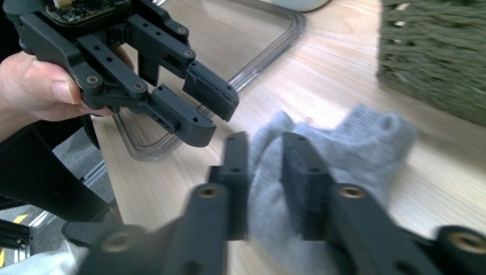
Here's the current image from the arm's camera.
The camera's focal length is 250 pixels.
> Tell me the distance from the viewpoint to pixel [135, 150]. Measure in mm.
216 mm
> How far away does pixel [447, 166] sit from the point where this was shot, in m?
0.125 m
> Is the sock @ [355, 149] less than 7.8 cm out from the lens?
no
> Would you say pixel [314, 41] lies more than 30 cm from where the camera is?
no
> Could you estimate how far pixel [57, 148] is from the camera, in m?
1.523 m
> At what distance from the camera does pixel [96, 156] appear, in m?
1.326 m
